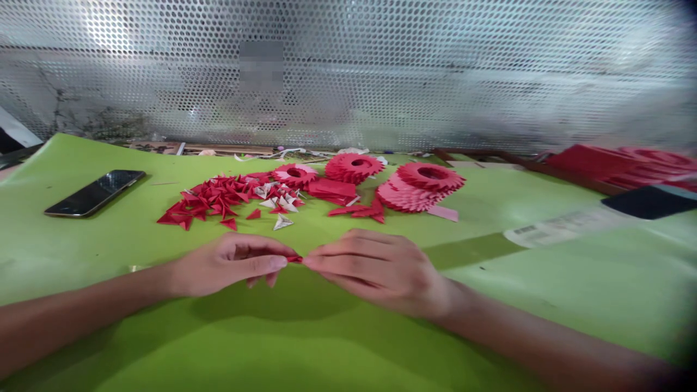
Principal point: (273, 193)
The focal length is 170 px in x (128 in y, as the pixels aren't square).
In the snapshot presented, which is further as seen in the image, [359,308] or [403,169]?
[403,169]

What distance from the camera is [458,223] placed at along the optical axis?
31.1 cm

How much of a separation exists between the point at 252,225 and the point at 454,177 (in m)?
0.348

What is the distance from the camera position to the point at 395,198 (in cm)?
32.1

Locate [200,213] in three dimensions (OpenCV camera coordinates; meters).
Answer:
(-0.128, 0.046, 0.303)

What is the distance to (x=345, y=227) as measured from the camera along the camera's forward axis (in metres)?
0.293

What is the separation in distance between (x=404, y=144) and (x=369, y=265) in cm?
74.5

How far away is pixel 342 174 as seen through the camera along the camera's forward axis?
0.368m

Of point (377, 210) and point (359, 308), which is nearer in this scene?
point (359, 308)

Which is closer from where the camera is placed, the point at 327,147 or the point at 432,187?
the point at 432,187

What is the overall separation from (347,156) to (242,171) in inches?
9.76

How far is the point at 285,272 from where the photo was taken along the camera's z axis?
183mm

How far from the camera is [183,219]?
0.933ft

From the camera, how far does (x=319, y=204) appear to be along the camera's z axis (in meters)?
0.340

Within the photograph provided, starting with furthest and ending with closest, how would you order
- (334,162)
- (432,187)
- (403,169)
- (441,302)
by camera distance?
(334,162) > (403,169) > (432,187) > (441,302)

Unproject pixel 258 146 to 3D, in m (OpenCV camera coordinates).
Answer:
(-0.046, -0.197, 0.546)

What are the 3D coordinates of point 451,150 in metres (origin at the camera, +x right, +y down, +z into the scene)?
(0.570, -0.183, 0.554)

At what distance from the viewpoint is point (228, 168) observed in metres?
0.431

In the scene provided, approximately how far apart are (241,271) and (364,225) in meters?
0.236

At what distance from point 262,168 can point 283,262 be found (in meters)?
0.321

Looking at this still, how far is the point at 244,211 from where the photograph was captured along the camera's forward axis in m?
0.314

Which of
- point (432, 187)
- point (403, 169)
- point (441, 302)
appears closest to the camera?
point (441, 302)

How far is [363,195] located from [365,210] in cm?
7.0
